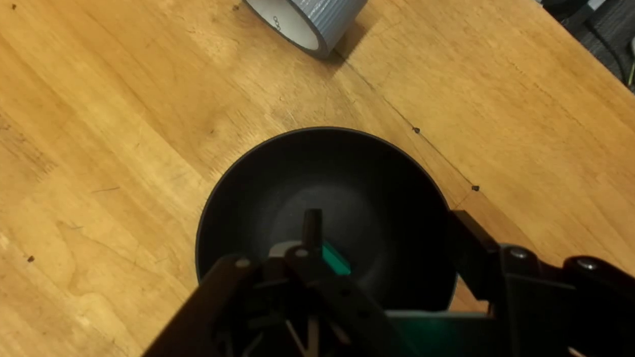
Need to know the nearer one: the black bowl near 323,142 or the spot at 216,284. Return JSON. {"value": "spot at 216,284"}
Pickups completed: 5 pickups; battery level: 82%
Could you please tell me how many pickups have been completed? 5 pickups
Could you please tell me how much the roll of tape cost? I'm sorry, but I can't tell the price of the tape from this photo.
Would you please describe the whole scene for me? A black bowl sits on a light wooden surface, with a dark gripper reaching over it and something green visible near the gripper. A roll of silvery-grey tape lies at the top of the view. A few small dark marks can be seen on the wood.
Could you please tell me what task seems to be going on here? The gripper seems to be picking up or placing a green item in a black bowl.
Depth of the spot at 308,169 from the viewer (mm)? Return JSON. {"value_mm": 291}
